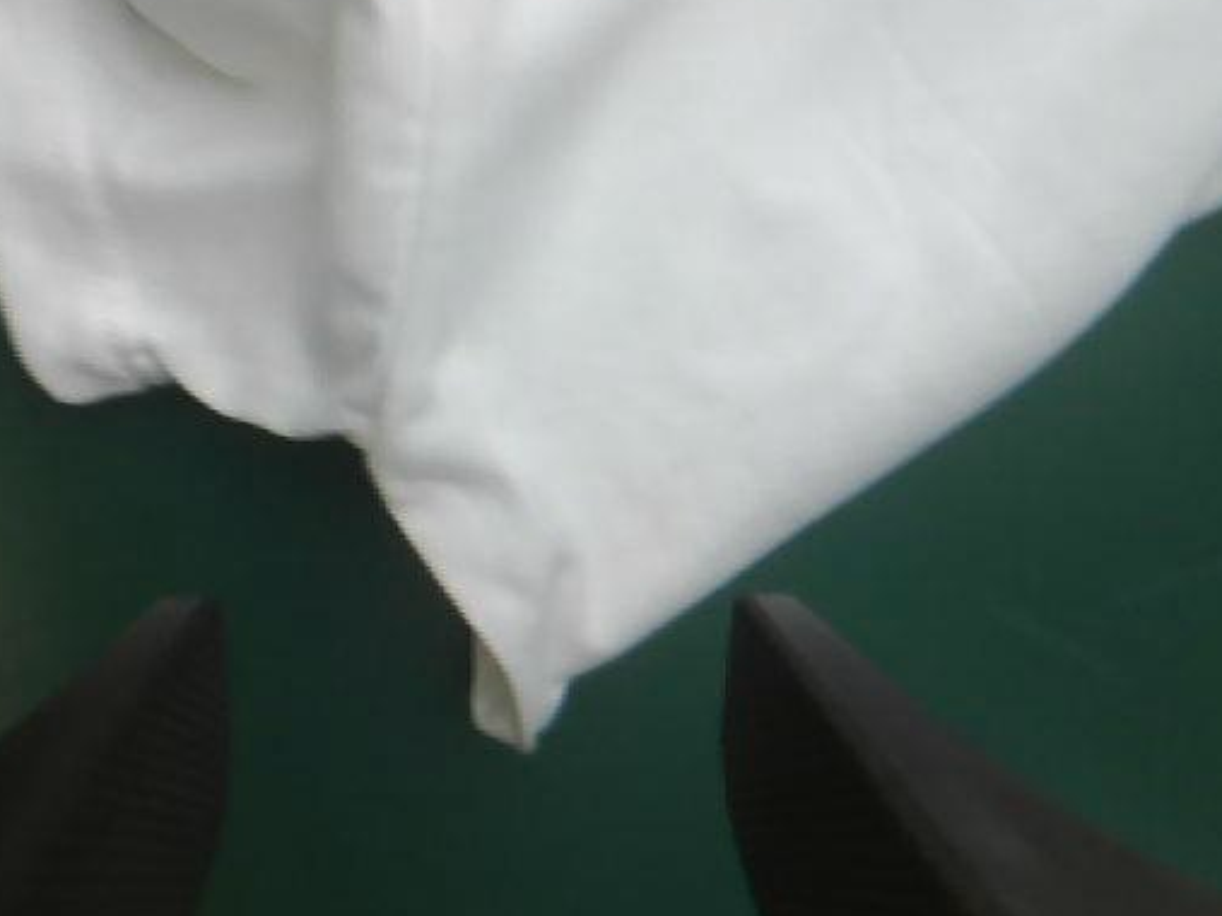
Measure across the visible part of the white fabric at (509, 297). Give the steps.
Real span ≈ 21.4 cm
Edge pixels: (1, 297), (1112, 297)
Span in pixels = 1112 - 1 = 1111 px
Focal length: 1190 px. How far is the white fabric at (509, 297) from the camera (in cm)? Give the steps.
Distance from the camera = focal length · real span / span in pixels = 1190 · 21.4 / 1111 = 22.9 cm
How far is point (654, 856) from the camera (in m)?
0.246
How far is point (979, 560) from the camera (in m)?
0.249
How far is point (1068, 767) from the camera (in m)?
0.256
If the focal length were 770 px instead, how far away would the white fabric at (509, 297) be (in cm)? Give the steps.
Distance from the camera = focal length · real span / span in pixels = 770 · 21.4 / 1111 = 14.8 cm
